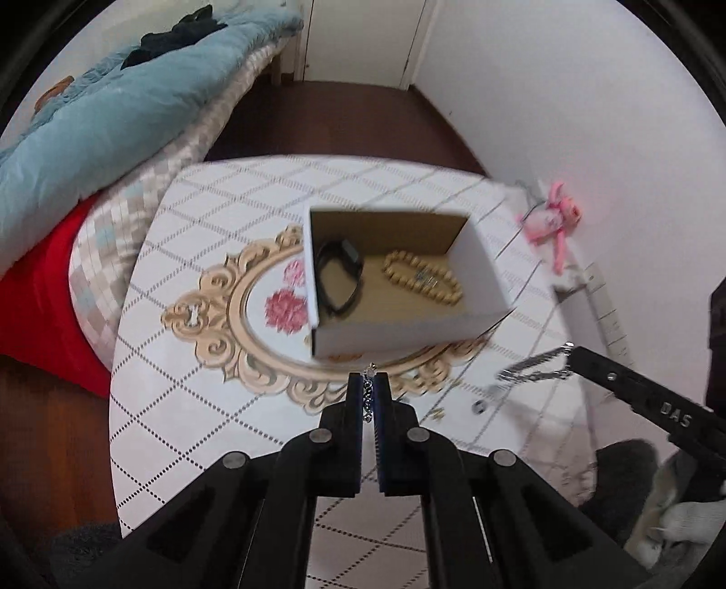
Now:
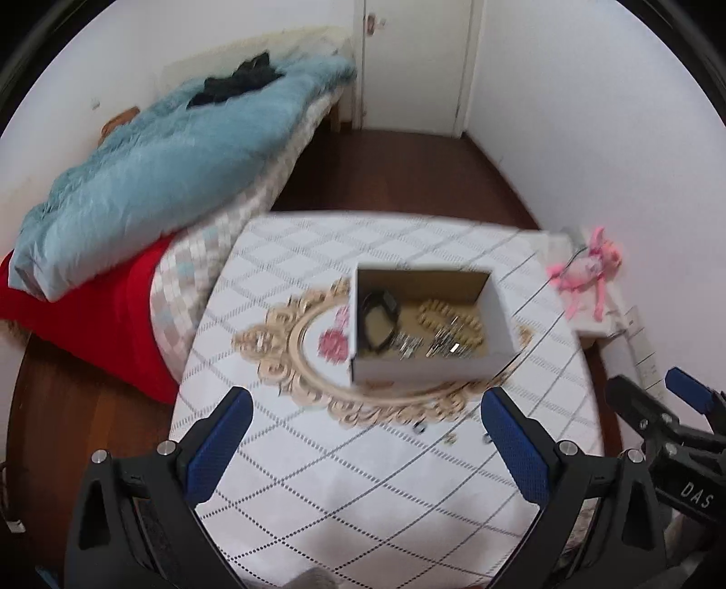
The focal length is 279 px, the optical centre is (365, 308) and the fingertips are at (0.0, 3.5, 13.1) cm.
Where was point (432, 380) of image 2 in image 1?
[409, 345]
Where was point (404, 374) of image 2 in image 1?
[375, 340]
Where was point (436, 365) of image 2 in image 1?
[412, 327]
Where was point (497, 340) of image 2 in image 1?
[479, 294]
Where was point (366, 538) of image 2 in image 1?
[359, 541]
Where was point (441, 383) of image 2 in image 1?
[420, 349]
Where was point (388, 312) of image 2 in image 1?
[349, 265]
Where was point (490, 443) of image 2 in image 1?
[481, 413]
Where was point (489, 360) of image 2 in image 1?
[473, 317]
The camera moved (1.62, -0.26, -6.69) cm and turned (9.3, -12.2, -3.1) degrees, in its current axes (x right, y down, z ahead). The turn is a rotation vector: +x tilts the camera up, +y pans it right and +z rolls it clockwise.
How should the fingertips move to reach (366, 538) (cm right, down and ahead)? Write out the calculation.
Match in image 1: (359, 541)
Lens distortion: large, but it mostly cancels out here
With the camera's turn undone = (359, 541) rotated by (-9.3, 12.2, 3.1) degrees = (407, 636)
Parallax in y = 636 − 538 = 98 px
Pixels from centre = 636 − 308 = 328 px
Depth = (focal length × move down − pixels from centre × move ahead) ÷ parallax = (279 × (-0.26) − 328 × (-6.69)) ÷ 98 = (-72.54 − (-2194.32)) ÷ 98 = 2121.78 ÷ 98 = 21.7 cm
Right of the camera ≈ 0.1 cm
Down from the camera ≈ 24.0 cm
Offset = (right, down, depth) − fingertips = (0.1, 24.0, 21.7) − (0.0, 3.5, 13.1) = (0.1, 20.5, 8.6) cm
Would closing now pinch that exact spot? no
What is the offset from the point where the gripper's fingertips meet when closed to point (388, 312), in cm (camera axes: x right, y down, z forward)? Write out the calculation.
Match in image 1: (349, 265)
Lens distortion: small
With the camera's turn undone = (349, 265) rotated by (-9.3, 12.2, 3.1) degrees = (410, 311)
Parallax in x = 410 − 388 = 22 px
Pixels from centre = 410 − 365 = 45 px
Depth = (focal length × move right − pixels from centre × move ahead) ÷ parallax = (279 × 1.62 − 45 × (-6.69)) ÷ 22 = (451.98 − (-301.05)) ÷ 22 = 753.03 ÷ 22 = 34.2 cm
Right of the camera = (x − centre x) × depth ÷ focal length = (388 − 365) × 34.2 ÷ 279 = 2.8 cm
Down from the camera = (y − centre y) × depth ÷ focal length = (312 − 308) × 34.2 ÷ 279 = 0.5 cm
Offset = (right, down, depth) − fingertips = (2.8, 0.5, 34.2) − (0.0, 3.5, 13.1) = (2.8, -3.0, 21.1) cm
Would closing now pinch that exact spot? no
